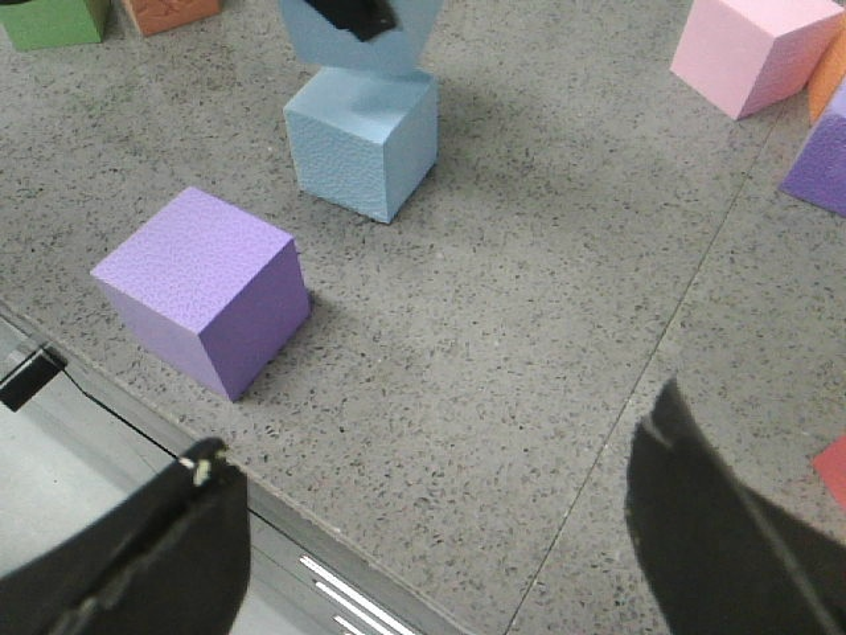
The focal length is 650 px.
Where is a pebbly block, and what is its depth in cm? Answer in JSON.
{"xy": [362, 128], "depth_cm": 32.5}
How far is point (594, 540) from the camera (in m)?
0.27
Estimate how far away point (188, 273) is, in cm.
27.3
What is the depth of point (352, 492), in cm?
27.9
